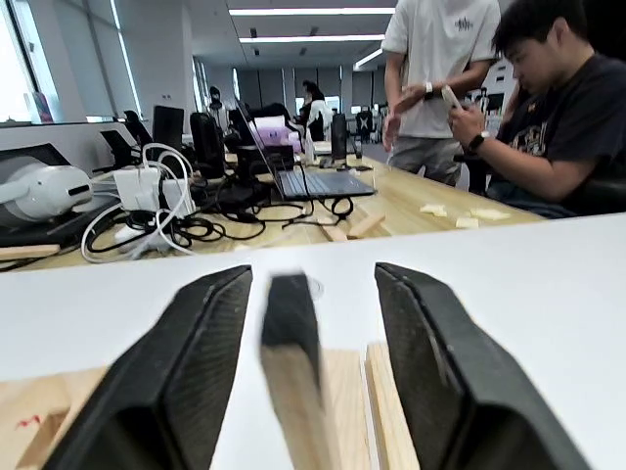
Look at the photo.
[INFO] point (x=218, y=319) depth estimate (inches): 2.8
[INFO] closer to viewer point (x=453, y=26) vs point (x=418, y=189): point (x=418, y=189)
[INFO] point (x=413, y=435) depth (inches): 2.7
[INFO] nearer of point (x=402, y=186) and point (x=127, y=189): point (x=127, y=189)
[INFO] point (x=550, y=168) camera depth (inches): 33.1
